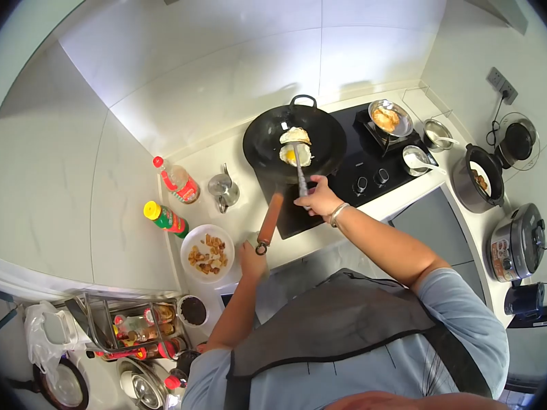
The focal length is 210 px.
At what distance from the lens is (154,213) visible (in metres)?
0.565

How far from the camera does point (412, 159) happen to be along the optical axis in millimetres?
715

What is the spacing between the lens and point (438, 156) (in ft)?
2.438

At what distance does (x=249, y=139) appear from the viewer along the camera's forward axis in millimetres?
679

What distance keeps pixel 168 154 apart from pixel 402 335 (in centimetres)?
100.5

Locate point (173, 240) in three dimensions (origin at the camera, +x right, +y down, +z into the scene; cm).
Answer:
(-40.0, 14.2, 77.0)

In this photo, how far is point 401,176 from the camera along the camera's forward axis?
74.7 cm

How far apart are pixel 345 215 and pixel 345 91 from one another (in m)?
0.794

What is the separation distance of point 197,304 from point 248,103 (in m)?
0.777

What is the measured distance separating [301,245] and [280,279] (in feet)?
2.543

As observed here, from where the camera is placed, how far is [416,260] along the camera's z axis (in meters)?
0.302

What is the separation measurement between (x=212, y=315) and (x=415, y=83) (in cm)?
157.5

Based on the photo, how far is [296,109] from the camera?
2.391ft

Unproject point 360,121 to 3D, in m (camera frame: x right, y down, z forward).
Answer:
(0.386, -0.372, 0.827)

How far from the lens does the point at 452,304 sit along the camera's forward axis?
0.598 ft

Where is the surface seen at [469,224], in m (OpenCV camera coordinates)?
(0.859, 0.088, 0.613)

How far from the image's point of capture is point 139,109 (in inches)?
24.52
